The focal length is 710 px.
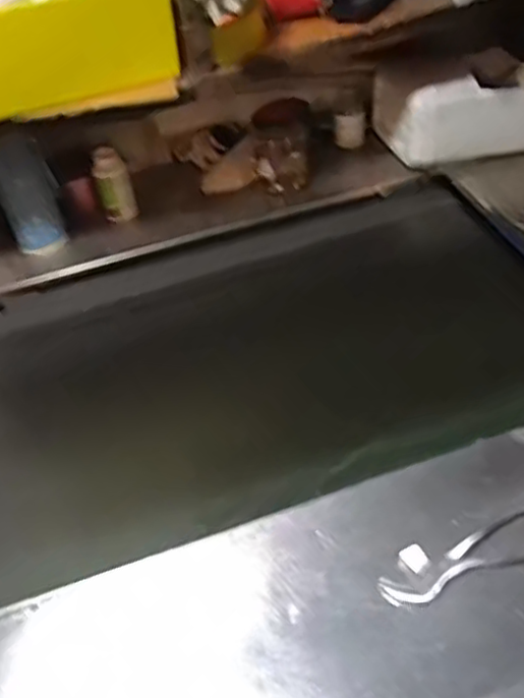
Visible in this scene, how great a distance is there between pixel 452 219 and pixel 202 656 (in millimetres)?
697

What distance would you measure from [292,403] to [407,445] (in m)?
0.134

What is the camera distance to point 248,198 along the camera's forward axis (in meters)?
1.096

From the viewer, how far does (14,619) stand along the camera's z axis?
637mm

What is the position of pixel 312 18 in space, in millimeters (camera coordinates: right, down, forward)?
(63, -412, 861)

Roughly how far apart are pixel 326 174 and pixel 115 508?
57.8 centimetres

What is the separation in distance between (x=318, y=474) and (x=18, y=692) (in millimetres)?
344

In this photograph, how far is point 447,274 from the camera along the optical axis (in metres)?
1.027

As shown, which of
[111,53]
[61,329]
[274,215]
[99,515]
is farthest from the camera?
[274,215]

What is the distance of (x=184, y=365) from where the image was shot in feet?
2.785

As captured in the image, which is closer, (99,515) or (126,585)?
(126,585)

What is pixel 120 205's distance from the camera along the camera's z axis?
3.424 feet

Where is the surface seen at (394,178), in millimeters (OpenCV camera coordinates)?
(204, -263, 1079)

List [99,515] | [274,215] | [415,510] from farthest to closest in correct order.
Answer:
[274,215]
[99,515]
[415,510]

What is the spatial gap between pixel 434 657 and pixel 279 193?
0.698m

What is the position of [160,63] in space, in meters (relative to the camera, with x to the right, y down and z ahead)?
(-0.114, -0.318, 0.778)

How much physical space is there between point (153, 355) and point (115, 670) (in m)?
0.362

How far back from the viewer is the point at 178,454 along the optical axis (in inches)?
32.99

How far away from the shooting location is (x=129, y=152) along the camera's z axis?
44.93 inches

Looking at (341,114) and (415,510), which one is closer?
(415,510)

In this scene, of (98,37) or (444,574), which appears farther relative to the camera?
(98,37)

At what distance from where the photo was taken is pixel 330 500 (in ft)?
2.245

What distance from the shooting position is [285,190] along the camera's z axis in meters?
1.134
